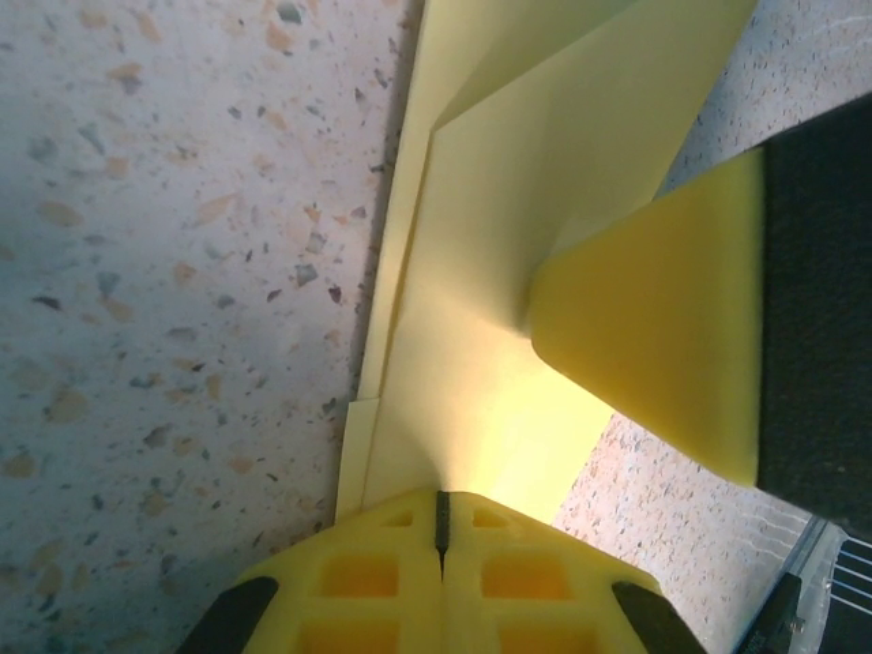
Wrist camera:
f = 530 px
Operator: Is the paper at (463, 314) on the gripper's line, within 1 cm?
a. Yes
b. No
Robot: b.
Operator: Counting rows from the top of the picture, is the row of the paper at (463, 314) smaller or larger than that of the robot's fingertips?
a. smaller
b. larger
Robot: a.
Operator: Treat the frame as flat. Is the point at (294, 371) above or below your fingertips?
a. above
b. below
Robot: a.
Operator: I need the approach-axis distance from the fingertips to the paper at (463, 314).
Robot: 14 mm.
